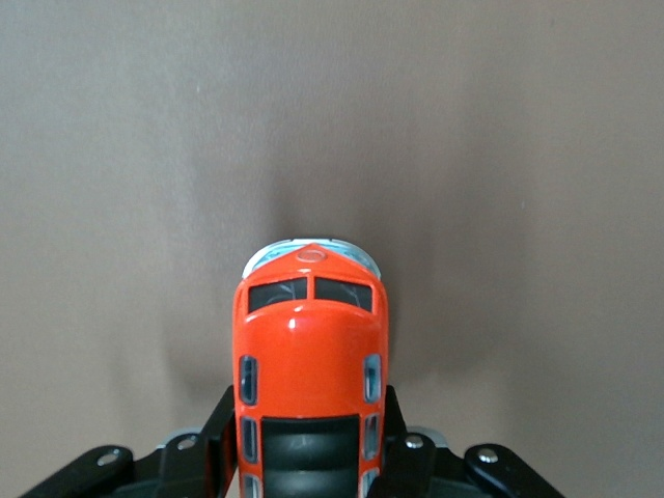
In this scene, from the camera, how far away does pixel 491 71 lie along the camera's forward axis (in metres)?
0.15

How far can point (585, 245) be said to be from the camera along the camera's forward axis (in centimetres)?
16.3

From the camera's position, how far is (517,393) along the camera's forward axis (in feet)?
0.57

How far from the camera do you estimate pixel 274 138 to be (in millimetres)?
147

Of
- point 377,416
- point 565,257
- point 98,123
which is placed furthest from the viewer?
point 565,257

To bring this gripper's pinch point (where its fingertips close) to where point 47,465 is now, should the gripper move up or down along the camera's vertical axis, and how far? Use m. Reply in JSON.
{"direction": "down", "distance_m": 0.023}

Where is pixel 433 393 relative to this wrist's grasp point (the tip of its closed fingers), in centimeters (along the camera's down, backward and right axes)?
(-0.3, -0.6, 5.2)

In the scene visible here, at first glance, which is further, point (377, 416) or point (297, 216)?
point (297, 216)

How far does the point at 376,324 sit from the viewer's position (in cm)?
11.6

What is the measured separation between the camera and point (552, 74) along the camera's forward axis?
0.15 metres

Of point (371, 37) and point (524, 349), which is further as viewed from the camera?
point (524, 349)

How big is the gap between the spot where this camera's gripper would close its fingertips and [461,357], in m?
0.07

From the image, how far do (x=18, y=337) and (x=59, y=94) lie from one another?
3.60 inches

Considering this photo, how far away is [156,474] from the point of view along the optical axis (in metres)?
0.11

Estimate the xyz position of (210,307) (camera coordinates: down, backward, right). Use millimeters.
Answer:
(21, -155, -48)

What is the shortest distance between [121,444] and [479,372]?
151 mm

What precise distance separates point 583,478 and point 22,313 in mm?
248

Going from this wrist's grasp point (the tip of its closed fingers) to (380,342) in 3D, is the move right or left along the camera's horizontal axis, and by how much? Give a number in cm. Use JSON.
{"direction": "right", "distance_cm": 2.4}

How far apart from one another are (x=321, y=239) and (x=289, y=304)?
1.88 inches

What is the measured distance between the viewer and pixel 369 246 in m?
0.16

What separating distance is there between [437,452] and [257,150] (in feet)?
0.38

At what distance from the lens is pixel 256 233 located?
15.2 centimetres

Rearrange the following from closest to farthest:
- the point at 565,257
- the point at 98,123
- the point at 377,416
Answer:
1. the point at 377,416
2. the point at 98,123
3. the point at 565,257

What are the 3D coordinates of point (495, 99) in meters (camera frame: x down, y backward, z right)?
(-0.058, -0.151, 0.060)

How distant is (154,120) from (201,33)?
0.113 ft

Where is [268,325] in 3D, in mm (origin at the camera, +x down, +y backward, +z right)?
(20, -110, -18)

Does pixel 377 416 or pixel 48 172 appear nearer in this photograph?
pixel 377 416
